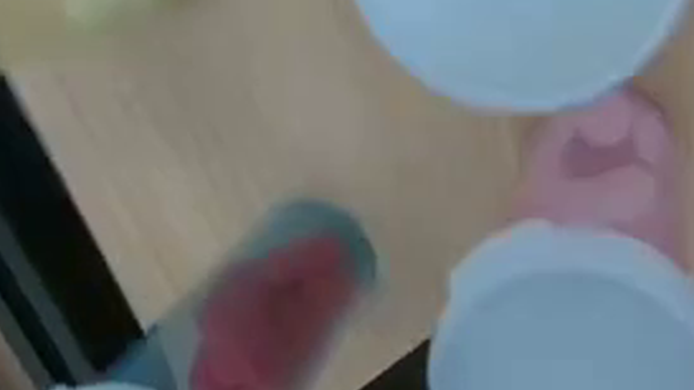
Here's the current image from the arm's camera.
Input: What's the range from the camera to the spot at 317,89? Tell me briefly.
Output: 0.135 m, roughly.
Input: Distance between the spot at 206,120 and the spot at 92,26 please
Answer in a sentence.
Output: They're about 0.029 m apart.
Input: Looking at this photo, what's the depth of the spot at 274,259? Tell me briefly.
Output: Close to 0.127 m.
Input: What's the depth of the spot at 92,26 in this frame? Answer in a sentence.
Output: The depth is 0.119 m.
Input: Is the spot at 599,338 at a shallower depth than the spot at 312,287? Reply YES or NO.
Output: YES.
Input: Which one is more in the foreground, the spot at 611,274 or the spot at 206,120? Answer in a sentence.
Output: The spot at 611,274 is in front.
